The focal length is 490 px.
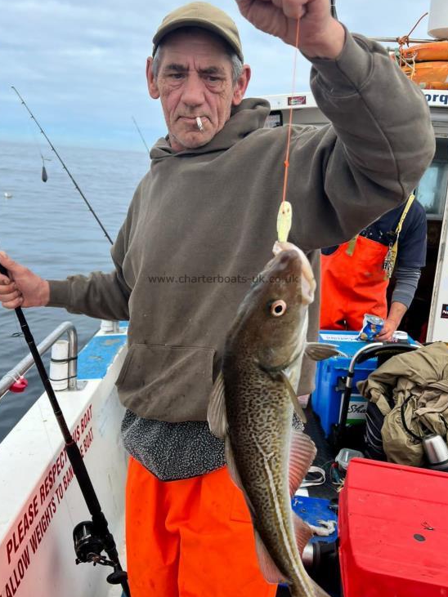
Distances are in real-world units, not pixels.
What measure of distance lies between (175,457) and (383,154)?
1512 mm

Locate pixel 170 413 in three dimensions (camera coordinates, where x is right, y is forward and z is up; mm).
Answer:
(-231, 2118, -496)

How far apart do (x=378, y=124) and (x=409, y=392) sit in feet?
8.91

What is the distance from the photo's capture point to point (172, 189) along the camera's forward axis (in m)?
2.19

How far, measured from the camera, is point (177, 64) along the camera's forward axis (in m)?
2.03

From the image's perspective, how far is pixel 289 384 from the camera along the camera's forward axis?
165 centimetres

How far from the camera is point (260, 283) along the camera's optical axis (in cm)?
153

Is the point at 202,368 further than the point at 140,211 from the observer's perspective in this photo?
No

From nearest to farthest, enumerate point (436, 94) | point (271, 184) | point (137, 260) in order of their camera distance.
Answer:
point (271, 184) < point (137, 260) < point (436, 94)

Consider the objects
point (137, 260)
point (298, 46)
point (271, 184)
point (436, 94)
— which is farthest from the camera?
point (436, 94)

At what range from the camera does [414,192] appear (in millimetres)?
6961

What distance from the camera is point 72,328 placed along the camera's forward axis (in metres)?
3.25

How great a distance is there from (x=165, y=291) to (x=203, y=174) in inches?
21.4

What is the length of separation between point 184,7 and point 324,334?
3.70 meters

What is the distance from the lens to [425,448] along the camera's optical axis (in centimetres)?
339

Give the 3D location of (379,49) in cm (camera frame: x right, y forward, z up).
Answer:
(49, 151, 79)

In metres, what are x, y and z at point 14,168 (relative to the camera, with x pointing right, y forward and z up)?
(-21.27, 48.85, 13.19)

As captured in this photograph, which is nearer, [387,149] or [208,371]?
[387,149]

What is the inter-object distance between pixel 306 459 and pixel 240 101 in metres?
1.62

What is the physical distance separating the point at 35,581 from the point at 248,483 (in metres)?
1.36

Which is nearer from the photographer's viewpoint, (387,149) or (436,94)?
(387,149)

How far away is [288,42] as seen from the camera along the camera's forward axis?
4.65 ft

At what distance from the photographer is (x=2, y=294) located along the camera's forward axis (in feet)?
8.64
